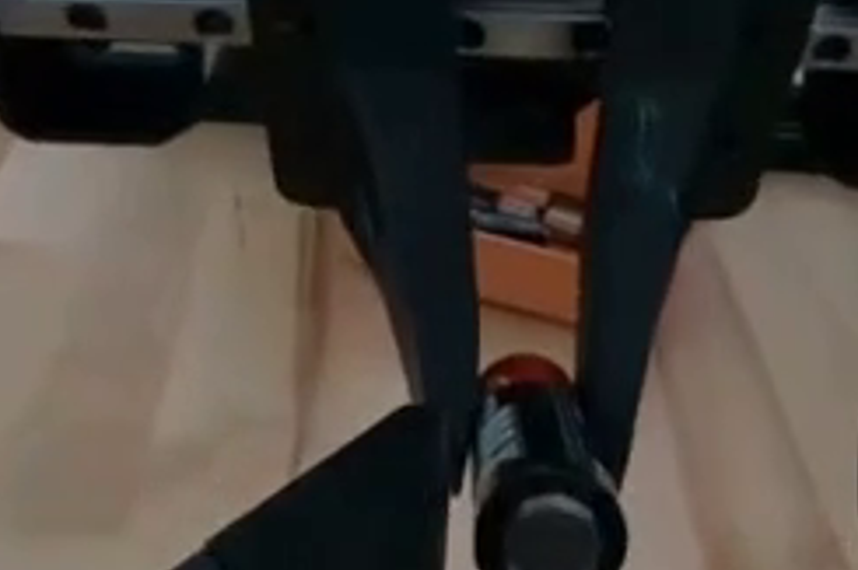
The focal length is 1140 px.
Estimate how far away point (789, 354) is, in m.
0.472
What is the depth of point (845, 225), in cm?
57.4
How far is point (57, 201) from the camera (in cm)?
48.4
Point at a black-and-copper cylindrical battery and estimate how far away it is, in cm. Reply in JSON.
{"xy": [548, 508], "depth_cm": 10.5}
